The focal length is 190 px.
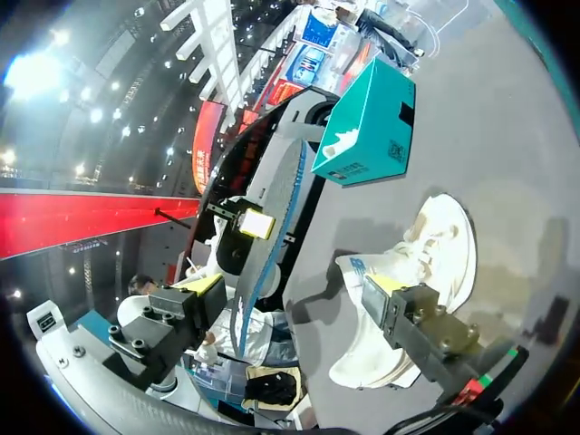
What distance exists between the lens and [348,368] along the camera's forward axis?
17.4 centimetres

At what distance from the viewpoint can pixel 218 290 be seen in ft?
0.328

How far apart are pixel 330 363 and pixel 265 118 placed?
2860 millimetres

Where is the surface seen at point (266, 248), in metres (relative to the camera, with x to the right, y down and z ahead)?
(-0.022, 0.032, 0.152)

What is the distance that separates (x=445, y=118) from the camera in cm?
26.3

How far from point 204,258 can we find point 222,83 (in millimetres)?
6248

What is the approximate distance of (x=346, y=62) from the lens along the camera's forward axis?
12.942 ft

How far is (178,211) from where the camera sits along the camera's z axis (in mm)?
5864

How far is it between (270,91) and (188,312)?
24.224 feet

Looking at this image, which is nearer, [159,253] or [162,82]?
[162,82]

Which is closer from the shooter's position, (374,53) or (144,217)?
(374,53)

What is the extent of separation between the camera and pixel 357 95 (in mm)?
551

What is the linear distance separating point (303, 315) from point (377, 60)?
2.734 ft

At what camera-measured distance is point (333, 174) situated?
0.617 m

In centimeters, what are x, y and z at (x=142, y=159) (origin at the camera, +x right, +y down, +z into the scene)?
(-429.8, -138.4, 407.1)

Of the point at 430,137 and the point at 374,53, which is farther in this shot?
the point at 374,53

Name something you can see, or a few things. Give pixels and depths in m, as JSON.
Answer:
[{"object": "shoe", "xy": [421, 263], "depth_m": 0.178}]

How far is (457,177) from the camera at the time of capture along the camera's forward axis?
0.223 m
